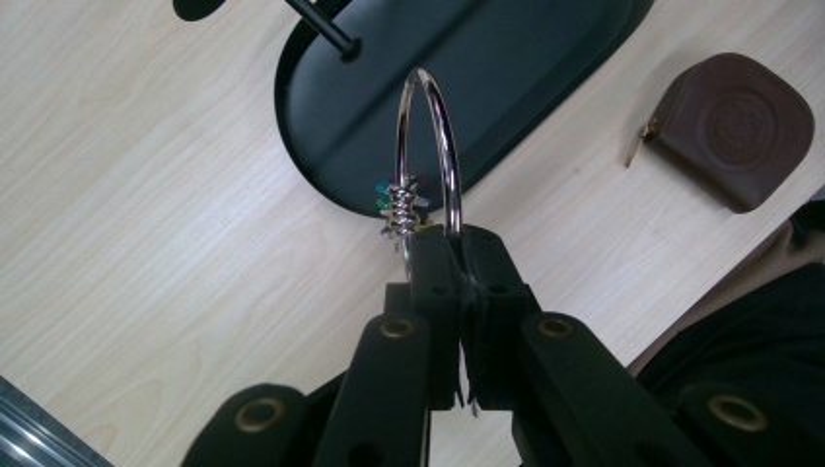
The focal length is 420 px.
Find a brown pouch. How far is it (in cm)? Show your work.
Pixel: (728, 127)
Edge pixels: (676, 82), (791, 171)
Apparent size = sqrt((791 - 676)^2 + (171 - 82)^2) = 145 px
Real size ≈ 10.7 cm
Distance from the camera = focal length * real size / apparent size = 420 * 10.7 / 145 = 31.0 cm
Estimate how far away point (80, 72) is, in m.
0.28
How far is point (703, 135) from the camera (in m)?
0.30
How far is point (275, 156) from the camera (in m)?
0.30
